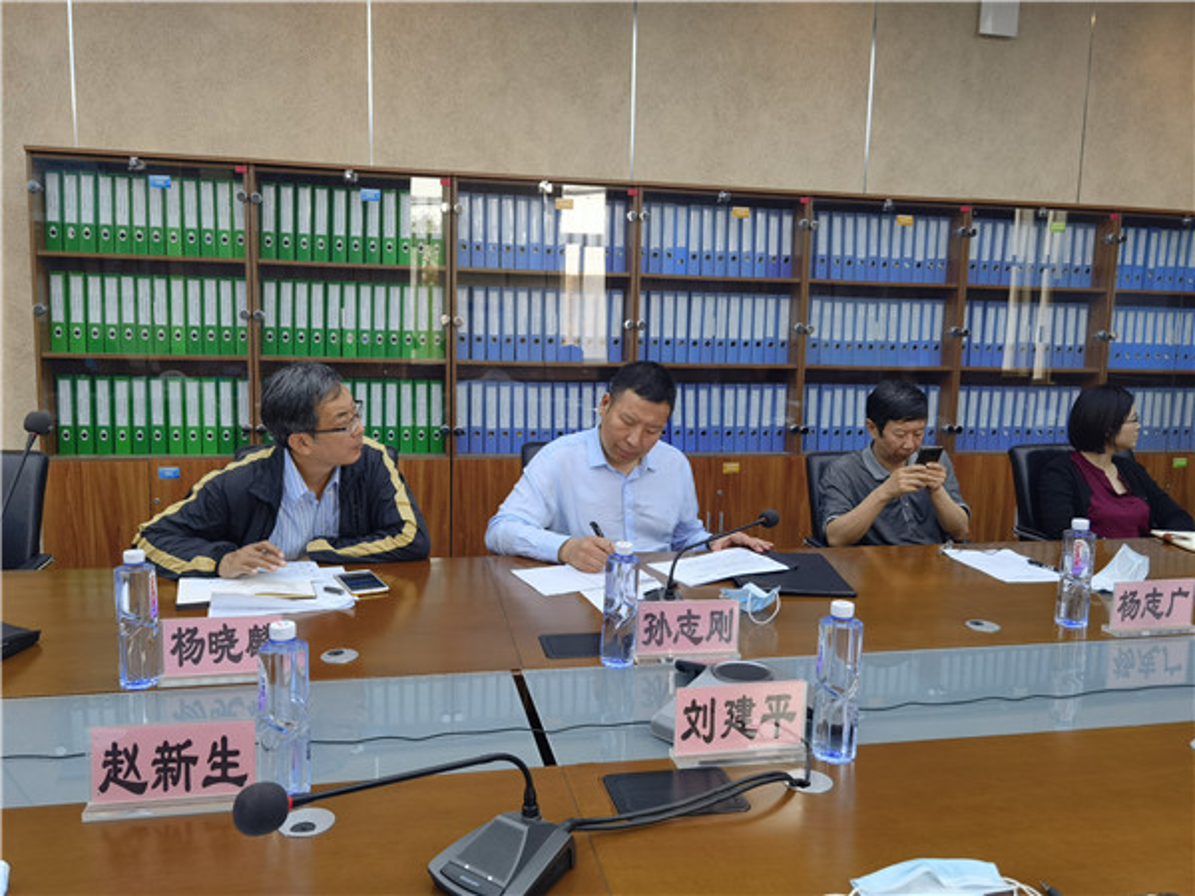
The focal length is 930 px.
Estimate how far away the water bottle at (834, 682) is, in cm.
137.9
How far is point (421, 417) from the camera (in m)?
4.18
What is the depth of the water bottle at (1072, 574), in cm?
199.7
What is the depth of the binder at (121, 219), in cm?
388.4
